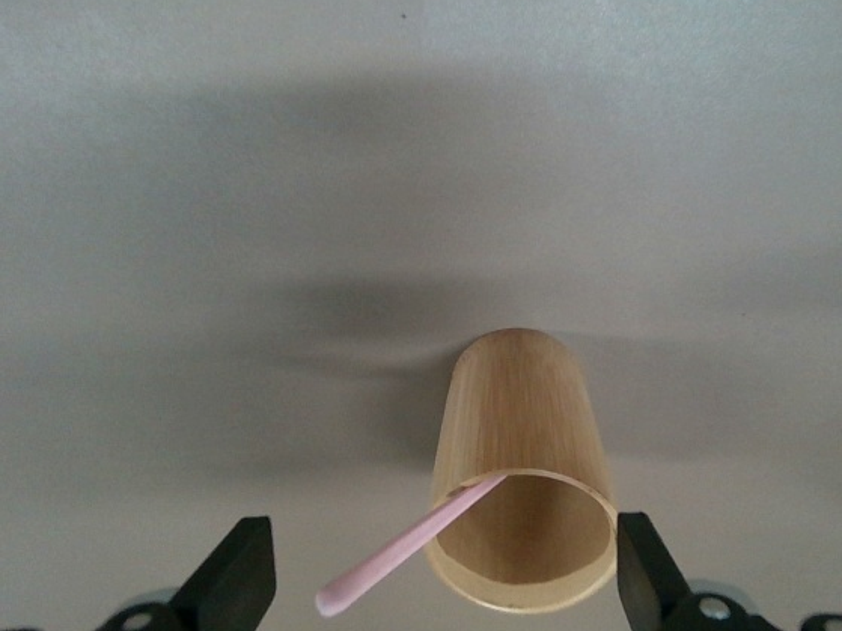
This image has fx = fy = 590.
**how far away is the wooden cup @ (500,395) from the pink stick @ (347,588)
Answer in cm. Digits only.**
13.0

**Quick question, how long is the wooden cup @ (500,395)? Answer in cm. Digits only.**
14.0

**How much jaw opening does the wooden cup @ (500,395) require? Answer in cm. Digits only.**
7.2

